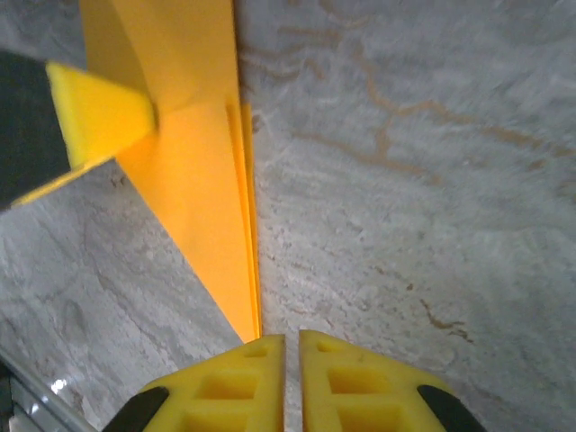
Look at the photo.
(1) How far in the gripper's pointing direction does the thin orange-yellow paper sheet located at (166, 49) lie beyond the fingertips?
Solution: Approx. 0.082 metres.
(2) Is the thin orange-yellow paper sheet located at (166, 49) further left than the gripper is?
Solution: Yes.
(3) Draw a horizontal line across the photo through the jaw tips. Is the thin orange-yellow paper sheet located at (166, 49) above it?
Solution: Yes.
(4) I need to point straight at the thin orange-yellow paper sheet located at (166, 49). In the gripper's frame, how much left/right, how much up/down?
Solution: Left 0.049 metres / up 0.073 metres.
